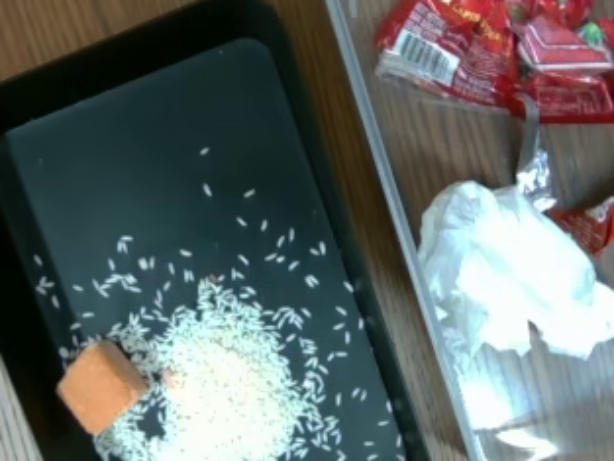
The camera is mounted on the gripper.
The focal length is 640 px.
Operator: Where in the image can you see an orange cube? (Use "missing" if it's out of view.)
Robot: x=101, y=387
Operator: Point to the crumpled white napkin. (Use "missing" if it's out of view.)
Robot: x=520, y=291
